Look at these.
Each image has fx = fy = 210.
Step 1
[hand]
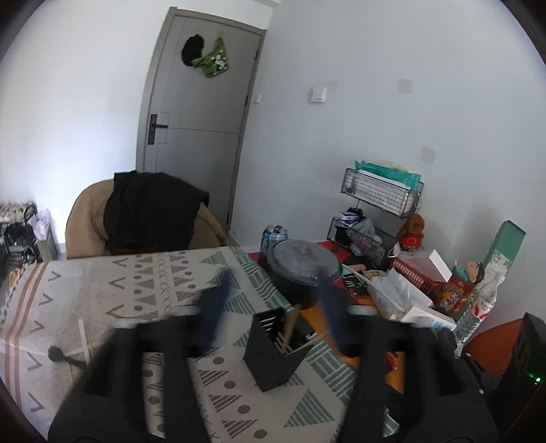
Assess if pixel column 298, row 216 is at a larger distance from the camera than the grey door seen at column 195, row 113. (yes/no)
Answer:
No.
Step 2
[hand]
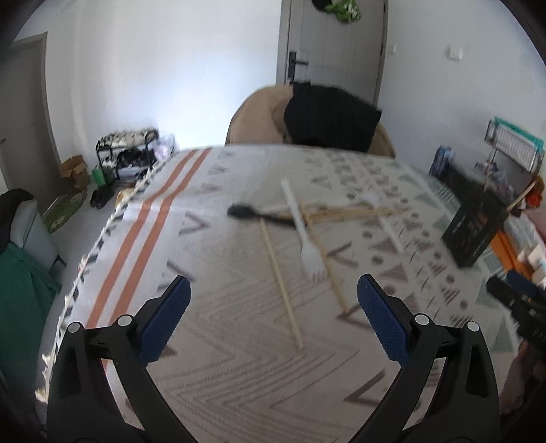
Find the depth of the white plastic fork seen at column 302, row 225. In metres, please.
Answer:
0.28 m.
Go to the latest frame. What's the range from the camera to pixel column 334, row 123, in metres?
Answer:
0.54 m.
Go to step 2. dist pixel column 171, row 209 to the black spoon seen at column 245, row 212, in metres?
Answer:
0.11 m.
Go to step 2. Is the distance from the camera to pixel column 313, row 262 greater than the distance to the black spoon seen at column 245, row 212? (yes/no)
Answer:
No.
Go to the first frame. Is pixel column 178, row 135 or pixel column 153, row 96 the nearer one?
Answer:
Pixel column 153, row 96.
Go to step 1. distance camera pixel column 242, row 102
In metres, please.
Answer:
1.57 m.
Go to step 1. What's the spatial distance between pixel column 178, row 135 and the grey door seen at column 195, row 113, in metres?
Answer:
0.22 m.
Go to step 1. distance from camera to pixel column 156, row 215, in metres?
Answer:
0.52 m.
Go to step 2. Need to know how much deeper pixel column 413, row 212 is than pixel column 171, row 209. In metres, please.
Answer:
0.04 m.
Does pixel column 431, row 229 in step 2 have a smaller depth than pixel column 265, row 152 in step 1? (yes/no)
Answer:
Yes.
